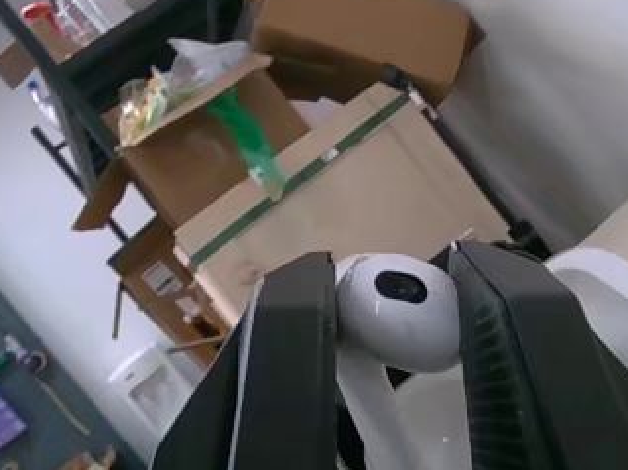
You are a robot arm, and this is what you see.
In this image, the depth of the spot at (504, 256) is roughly 10 cm.
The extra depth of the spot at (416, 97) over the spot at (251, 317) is 93 cm.
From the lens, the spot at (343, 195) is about 99 cm away.
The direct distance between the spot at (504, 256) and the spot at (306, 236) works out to 88 cm.
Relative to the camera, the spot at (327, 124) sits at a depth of 99 cm.
